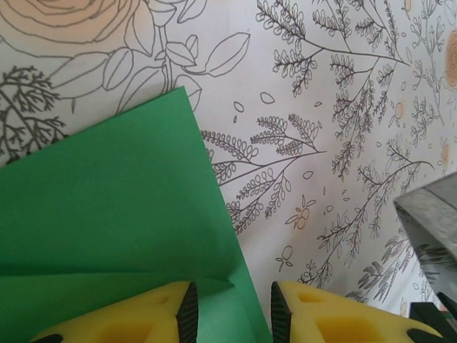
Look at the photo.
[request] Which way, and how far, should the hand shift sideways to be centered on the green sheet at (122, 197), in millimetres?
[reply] left 26
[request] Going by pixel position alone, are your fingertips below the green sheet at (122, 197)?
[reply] yes
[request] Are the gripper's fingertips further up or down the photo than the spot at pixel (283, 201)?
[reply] down
